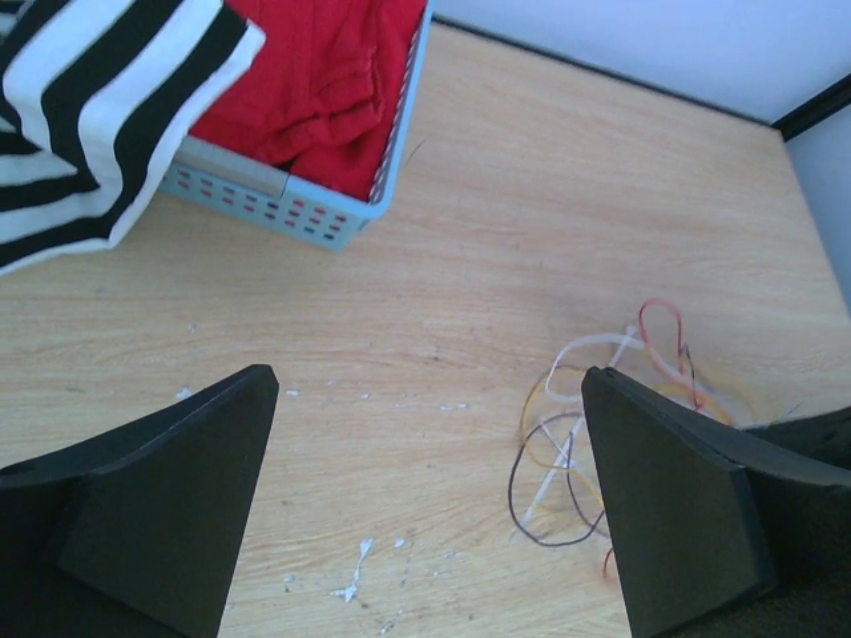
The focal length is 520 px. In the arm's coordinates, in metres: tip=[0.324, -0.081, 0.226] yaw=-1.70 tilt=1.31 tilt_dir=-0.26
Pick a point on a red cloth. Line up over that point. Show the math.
Red cloth: pixel (314, 103)
Spot straight below the gripper: (269, 472)
Gap right in the image ≈ -0.006 m, ignoring height (the point only appears right of the landing spot because of the viewpoint)
Gap up in the image ≈ 0.252 m
Image right, in the arm's axes = (cos(yaw), sin(yaw)) = (cos(-1.70), sin(-1.70)) = (-0.129, -0.992)
Image up, in the arm's axes = (-sin(yaw), cos(yaw)) = (0.992, -0.129)
Move = gap right · image right + gap up · image up = -0.006 · (-0.129, -0.992) + 0.252 · (0.992, -0.129) = (0.251, -0.027) m
New position = tip + move = (0.324, -0.081) + (0.251, -0.027) = (0.575, -0.108) m
Length of the move = √(0.251² + (-0.027)²) = 0.252 m
Already lined up (within 0.02 m)? 0.252 ≥ 0.02, so no
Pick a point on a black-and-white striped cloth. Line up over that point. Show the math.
Black-and-white striped cloth: pixel (108, 83)
Spot straight below the gripper: (269, 472)
Gap right in the image ≈ -0.124 m
Gap up in the image ≈ 0.191 m
Image right, in the arm's axes = (cos(yaw), sin(yaw)) = (cos(-1.70), sin(-1.70)) = (-0.129, -0.992)
Image up, in the arm's axes = (-sin(yaw), cos(yaw)) = (0.992, -0.129)
Move = gap right · image right + gap up · image up = -0.124 · (-0.129, -0.992) + 0.191 · (0.992, -0.129) = (0.205, 0.098) m
New position = tip + move = (0.324, -0.081) + (0.205, 0.098) = (0.529, 0.017) m
Length of the move = √(0.205² + 0.098²) = 0.227 m
Already lined up (within 0.02 m)? 0.227 ≥ 0.02, so no
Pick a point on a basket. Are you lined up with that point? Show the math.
Basket: pixel (222, 180)
Spot straight below the gripper: (269, 472)
Gap right in the image ≈ -0.057 m
Gap up in the image ≈ 0.170 m
Image right, in the arm's axes = (cos(yaw), sin(yaw)) = (cos(-1.70), sin(-1.70)) = (-0.129, -0.992)
Image up, in the arm's axes = (-sin(yaw), cos(yaw)) = (0.992, -0.129)
Move = gap right · image right + gap up · image up = -0.057 · (-0.129, -0.992) + 0.170 · (0.992, -0.129) = (0.176, 0.035) m
New position = tip + move = (0.324, -0.081) + (0.176, 0.035) = (0.500, -0.046) m
Length of the move = √(0.176² + 0.035²) = 0.179 m
Lined up (within 0.02 m)? 0.179 ≥ 0.02, so no
